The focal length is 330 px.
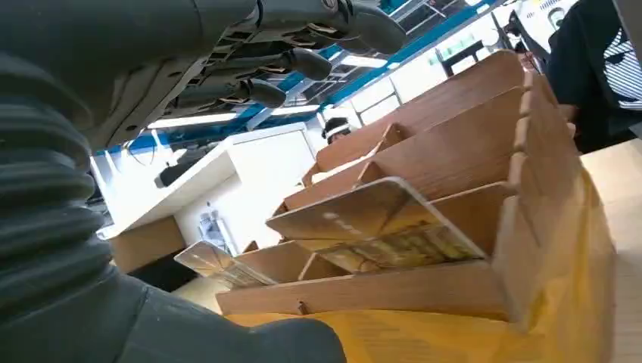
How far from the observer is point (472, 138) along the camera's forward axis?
164mm

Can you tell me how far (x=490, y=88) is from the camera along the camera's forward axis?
0.185 m

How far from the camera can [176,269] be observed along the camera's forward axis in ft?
3.089

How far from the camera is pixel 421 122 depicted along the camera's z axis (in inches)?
8.47

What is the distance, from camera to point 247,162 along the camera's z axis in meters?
0.531

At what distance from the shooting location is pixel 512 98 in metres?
0.148

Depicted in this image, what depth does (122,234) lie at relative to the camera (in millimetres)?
890
